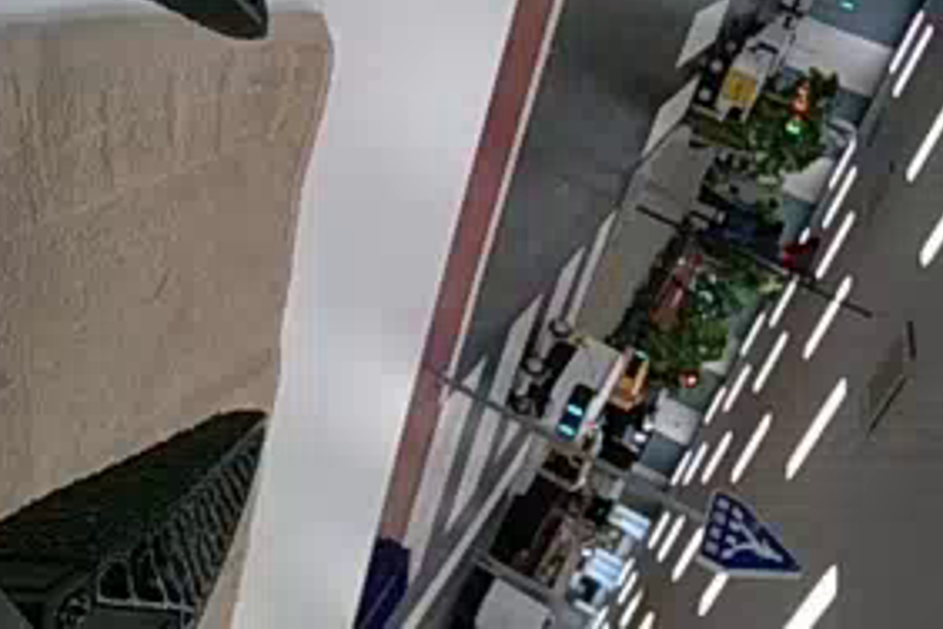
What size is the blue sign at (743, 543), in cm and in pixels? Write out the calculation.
Physical size ≈ 46.7 cm
Opposite edges: (707, 525), (799, 571)
Apparent size = √((799 - 707)² + (571 - 525)²) = 103 px
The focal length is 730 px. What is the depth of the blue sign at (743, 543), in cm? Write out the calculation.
Depth = focal length · physical size / apparent size = 730 · 46.7 / 103 = 331.0 cm
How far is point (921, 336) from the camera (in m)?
5.433
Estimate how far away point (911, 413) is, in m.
4.954
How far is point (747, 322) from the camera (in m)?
11.881
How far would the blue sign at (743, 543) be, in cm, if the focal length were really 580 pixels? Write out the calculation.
Depth = focal length · physical size / apparent size = 580 · 46.7 / 103 = 263.0 cm
